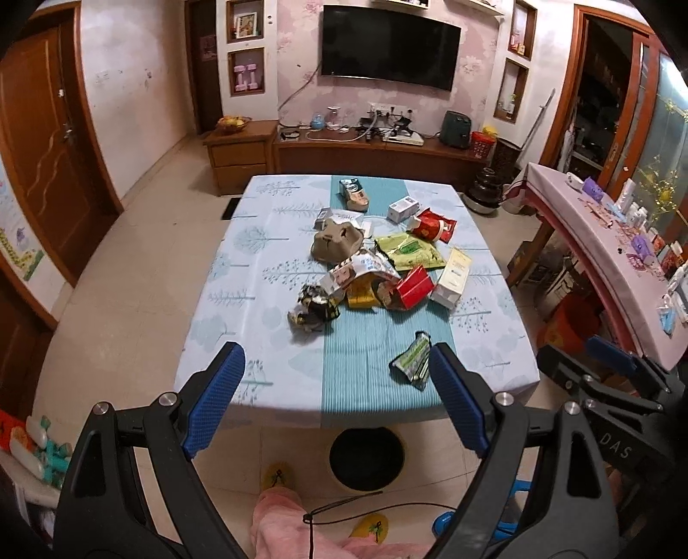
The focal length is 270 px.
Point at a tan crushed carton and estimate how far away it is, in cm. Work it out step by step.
Pixel: (336, 239)
Opposite edges: (322, 262), (351, 222)
Span in the image = √((351 − 322)² + (262 − 222)²) = 49 px
Real span ≈ 10.1 cm
Depth = focal length × real span ÷ span in the image = 270 × 10.1 ÷ 49 = 55.7 cm
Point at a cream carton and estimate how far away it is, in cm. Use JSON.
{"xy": [451, 277], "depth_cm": 47.7}
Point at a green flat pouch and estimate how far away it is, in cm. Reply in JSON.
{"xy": [408, 252], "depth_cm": 54.8}
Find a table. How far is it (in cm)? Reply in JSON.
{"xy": [267, 387], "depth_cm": 36.5}
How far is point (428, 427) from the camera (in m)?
0.856
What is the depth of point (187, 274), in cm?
136.1
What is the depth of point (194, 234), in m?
1.597
